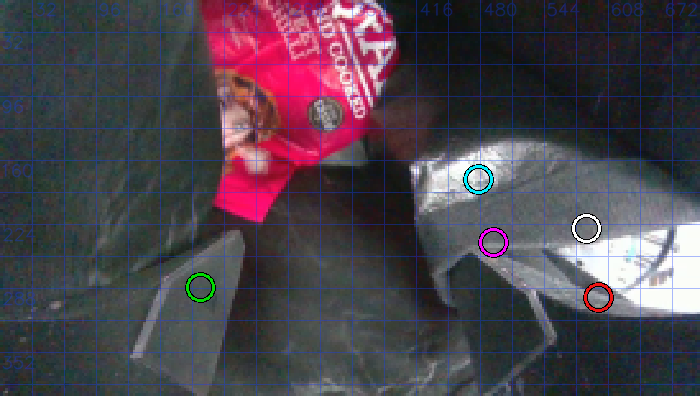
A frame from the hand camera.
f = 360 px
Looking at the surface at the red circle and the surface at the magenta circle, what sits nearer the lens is the surface at the red circle.
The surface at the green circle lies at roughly 10.7 cm from the camera.
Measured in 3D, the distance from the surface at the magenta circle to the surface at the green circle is 9.4 cm.
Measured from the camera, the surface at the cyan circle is 12.7 cm away.
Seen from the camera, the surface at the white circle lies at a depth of 11.3 cm.
